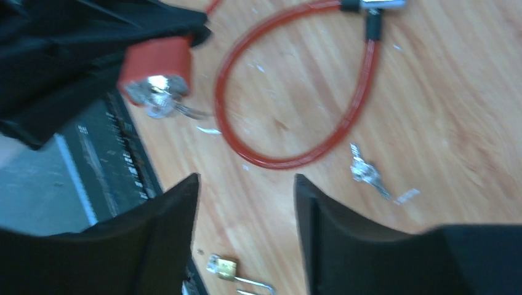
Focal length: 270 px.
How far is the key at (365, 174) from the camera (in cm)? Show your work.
Physical size: about 2.4 cm
Edge pixels: (357, 181), (374, 167)
Size in pixels = sqrt((374 - 357)^2 + (181 - 167)^2) = 22 px
Depth = focal length * physical size / size in pixels = 270 * 2.4 / 22 = 29.5 cm
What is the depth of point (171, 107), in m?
0.14
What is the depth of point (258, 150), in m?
0.34
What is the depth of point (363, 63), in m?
0.28
